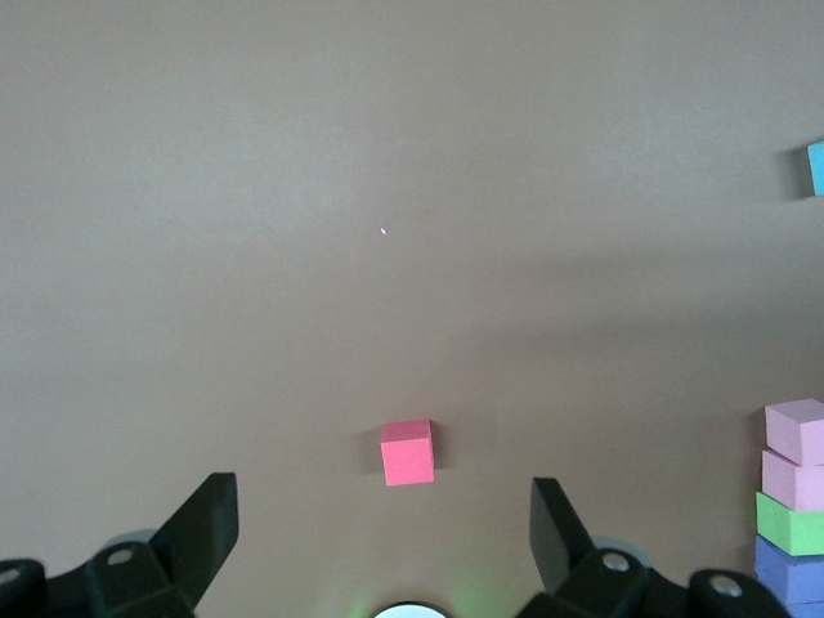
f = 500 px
Question: If the image were cropped to keep only x >= width / 2, would the pale pink block at (793, 421) be cut out?
Answer: No.

Question: In the camera view, does sliding the small matte pink foam cube at (407, 453) away from the pale pink block at (793, 421) mean moving it left or right?
Answer: Left.

Question: If the robot turns its camera a little to the left, does the green block at (796, 531) move toward the middle of the view?
Answer: No.

Question: Suppose the image is cut in two down the middle and only the left piece is saved. Is the purple block at (793, 578) in the saved piece?
Answer: No.

Question: If you pan a magnifier downward starting at the photo's top edge, which of the green block at (796, 531) or the pale pink block at (793, 421) does it pass over first?
Answer: The pale pink block.

